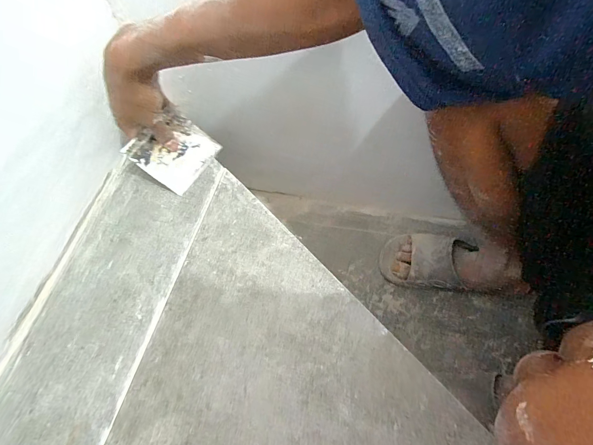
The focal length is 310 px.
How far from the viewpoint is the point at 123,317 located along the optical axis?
0.34 meters

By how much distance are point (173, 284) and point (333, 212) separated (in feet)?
1.30

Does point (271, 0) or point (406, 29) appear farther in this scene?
point (271, 0)

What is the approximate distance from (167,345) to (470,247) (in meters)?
0.51

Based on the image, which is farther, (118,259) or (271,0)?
(118,259)

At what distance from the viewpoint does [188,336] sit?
325 mm

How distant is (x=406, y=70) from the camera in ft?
0.88

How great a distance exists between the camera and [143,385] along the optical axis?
0.998 feet

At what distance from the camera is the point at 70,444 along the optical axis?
0.28 meters

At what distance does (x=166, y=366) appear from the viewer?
1.023 feet

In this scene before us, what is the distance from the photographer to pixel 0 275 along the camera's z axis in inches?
13.30

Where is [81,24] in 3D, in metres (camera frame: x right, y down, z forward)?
(-0.279, -0.257, 0.402)

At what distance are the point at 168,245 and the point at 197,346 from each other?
0.13m

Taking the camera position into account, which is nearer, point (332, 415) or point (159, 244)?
point (332, 415)

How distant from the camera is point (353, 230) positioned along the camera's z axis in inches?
25.54

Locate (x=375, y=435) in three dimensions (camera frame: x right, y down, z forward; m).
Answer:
(0.070, 0.190, 0.277)

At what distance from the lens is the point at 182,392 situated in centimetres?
29.8

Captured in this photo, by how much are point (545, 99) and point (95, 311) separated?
1.587 feet

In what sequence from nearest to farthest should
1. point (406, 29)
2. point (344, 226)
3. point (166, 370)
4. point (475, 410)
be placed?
point (406, 29) → point (166, 370) → point (475, 410) → point (344, 226)

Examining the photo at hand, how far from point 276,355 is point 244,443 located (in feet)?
0.26

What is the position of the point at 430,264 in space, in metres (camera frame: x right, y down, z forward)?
(0.236, 0.074, 0.544)

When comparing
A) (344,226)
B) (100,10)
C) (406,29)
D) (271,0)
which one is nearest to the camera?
(406,29)

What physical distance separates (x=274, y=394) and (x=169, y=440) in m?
0.10
